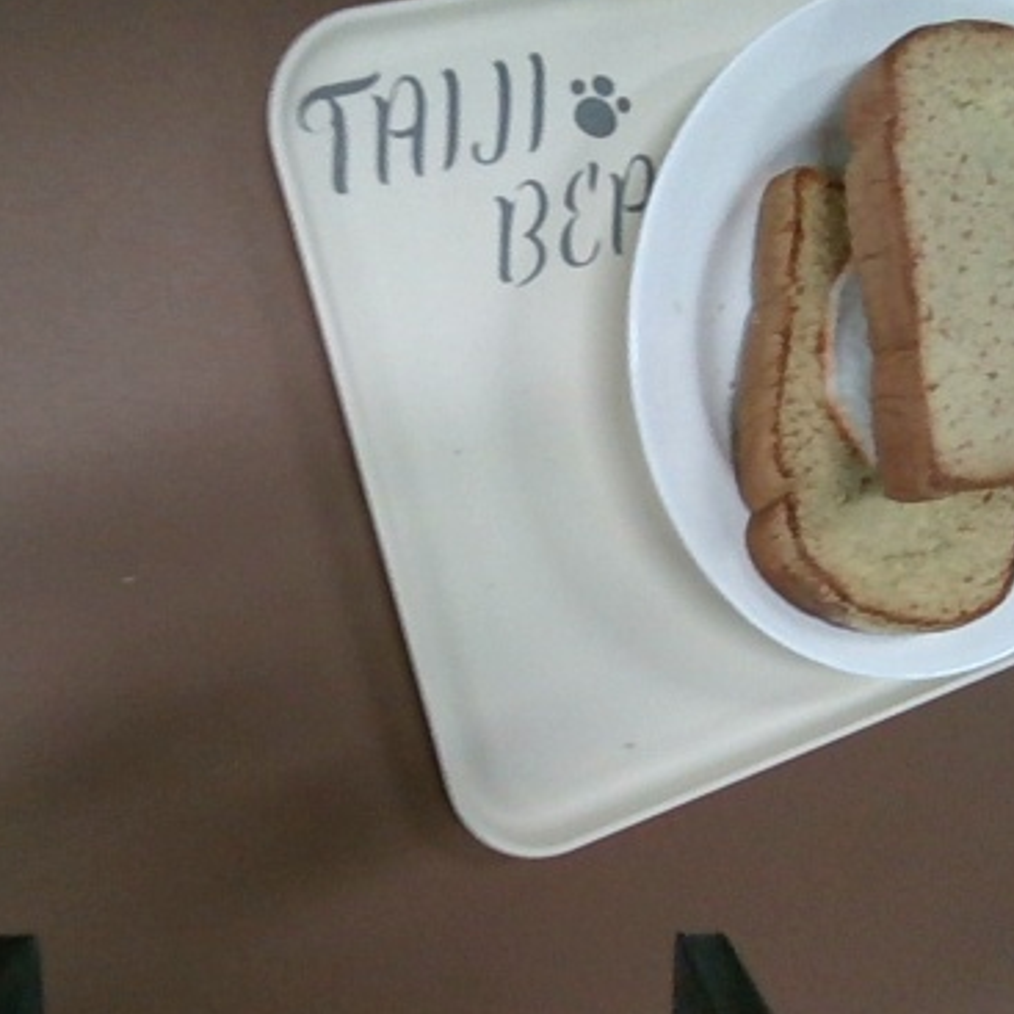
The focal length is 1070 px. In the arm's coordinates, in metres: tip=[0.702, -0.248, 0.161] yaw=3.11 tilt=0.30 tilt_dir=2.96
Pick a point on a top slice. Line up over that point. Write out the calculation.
Top slice: pixel (1007, 250)
Spot straight below the gripper: (230, 689)
Offset right in the image ~ 0.229 m
Offset up in the image ~ 0.128 m
Image right, in the arm's axes = (cos(yaw), sin(yaw)) = (cos(3.11), sin(3.11)) = (-1.000, 0.032)
Image up, in the arm's axes = (-sin(yaw), cos(yaw)) = (-0.032, -1.000)
Move = offset right * image right + offset up * image up = 0.229 * (-1.000, 0.032) + 0.128 * (-0.032, -1.000) = (-0.233, -0.121) m
Goal = tip + move = (0.702, -0.248) + (-0.233, -0.121) = (0.469, -0.369) m
Distance to move = sqrt((-0.233)**2 + (-0.121)**2) = 0.263 m
Already lined up (within 0.02 m)? 0.263 >= 0.02, so no
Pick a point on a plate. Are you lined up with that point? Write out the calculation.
Plate: pixel (697, 374)
Spot straight below the gripper: (230, 689)
Offset right in the image ~ 0.156 m
Offset up in the image ~ 0.093 m
Image right, in the arm's axes = (cos(yaw), sin(yaw)) = (cos(3.11), sin(3.11)) = (-1.000, 0.032)
Image up, in the arm's axes = (-sin(yaw), cos(yaw)) = (-0.032, -1.000)
Move = offset right * image right + offset up * image up = 0.156 * (-1.000, 0.032) + 0.093 * (-0.032, -1.000) = (-0.159, -0.088) m
Goal = tip + move = (0.702, -0.248) + (-0.159, -0.088) = (0.543, -0.336) m
Distance to move = sqrt((-0.159)**2 + (-0.088)**2) = 0.182 m
Lined up (within 0.02 m)? 0.182 >= 0.02, so no
